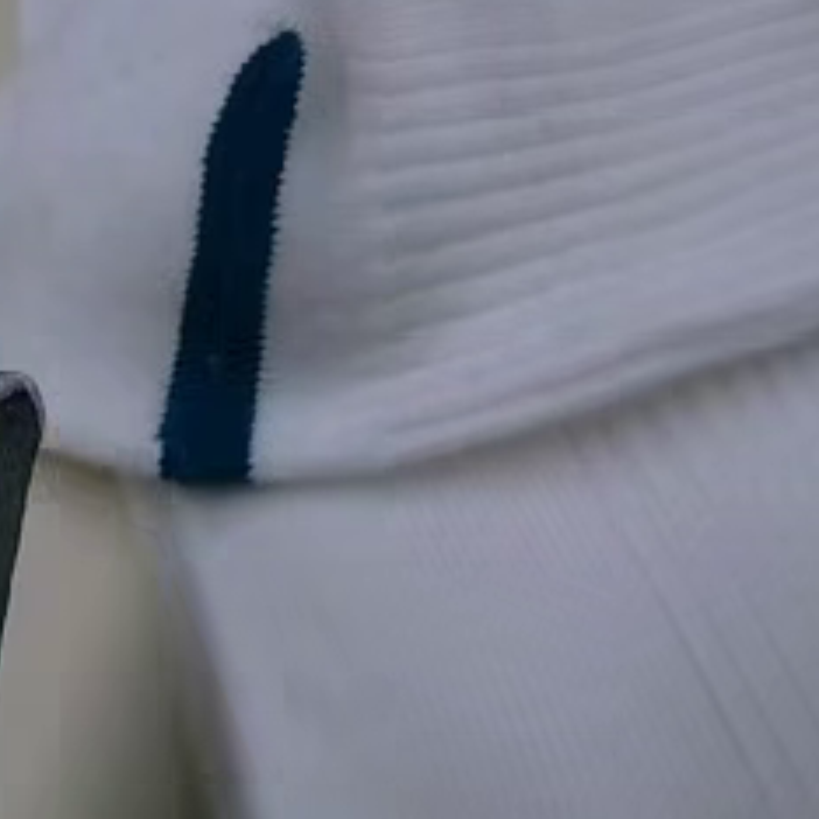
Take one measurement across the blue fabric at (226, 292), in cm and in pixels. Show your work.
True size: about 3.9 cm
Edge pixels: (202, 481), (258, 51)
Size in the image = sqrt((258 - 202)^2 + (481 - 51)^2) = 434 px
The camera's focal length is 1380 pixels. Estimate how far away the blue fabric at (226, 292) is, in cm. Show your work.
Distance from the camera = focal length * true size / size in the image = 1380 * 3.9 / 434 = 12.4 cm
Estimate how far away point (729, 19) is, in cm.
14.1
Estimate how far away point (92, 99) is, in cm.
13.0
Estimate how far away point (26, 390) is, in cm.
10.1
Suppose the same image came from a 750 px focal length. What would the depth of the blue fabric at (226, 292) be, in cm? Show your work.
Distance from the camera = focal length * true size / size in the image = 750 * 3.9 / 434 = 6.7 cm
